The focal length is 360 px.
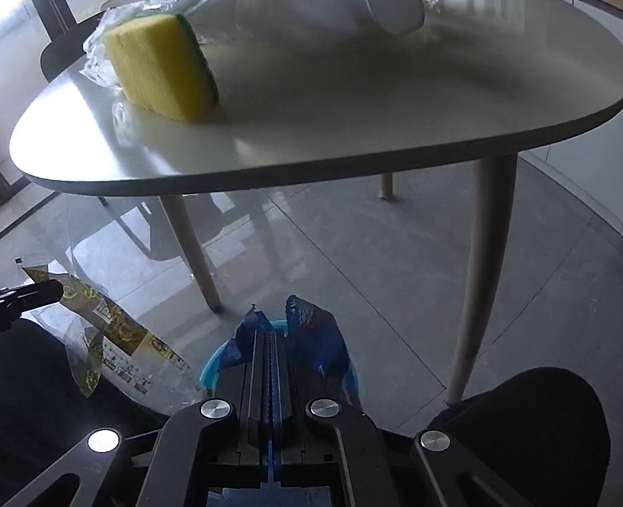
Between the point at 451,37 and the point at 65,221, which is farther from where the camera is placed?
the point at 65,221

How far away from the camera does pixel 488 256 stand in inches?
14.94

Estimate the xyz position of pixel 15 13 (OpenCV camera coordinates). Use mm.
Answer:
(-2005, -1741, 1402)

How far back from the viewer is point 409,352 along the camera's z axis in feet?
2.632

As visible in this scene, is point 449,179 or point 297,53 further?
point 449,179

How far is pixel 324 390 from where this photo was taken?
0.092 metres

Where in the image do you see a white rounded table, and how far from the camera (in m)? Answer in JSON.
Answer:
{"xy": [384, 118], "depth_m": 0.139}

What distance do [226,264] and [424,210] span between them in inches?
24.97

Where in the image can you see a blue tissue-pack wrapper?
(315,339)

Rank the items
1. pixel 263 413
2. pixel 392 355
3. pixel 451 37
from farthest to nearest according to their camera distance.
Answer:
pixel 392 355 > pixel 451 37 > pixel 263 413

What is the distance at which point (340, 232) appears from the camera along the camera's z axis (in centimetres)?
107.3

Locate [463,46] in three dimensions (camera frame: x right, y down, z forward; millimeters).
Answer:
(103, -132, 187)

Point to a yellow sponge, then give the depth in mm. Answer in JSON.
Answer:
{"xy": [164, 66], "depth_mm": 144}

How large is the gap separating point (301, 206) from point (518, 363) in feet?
2.657

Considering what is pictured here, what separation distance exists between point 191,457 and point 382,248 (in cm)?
97.7

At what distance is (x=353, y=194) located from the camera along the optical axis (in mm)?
1166

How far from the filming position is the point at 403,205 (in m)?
1.099

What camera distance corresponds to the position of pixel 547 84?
150 mm

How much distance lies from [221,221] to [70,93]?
2.971 feet

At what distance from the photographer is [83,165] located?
16.3cm
